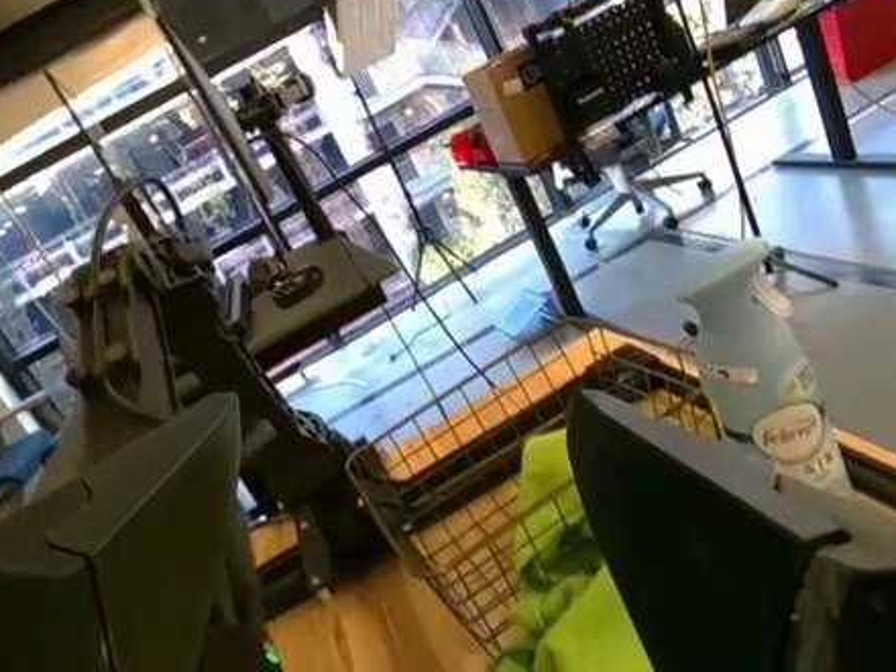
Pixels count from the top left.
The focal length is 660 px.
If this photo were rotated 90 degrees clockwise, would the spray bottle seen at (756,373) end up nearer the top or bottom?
Bottom.

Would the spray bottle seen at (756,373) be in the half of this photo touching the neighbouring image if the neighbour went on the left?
No.

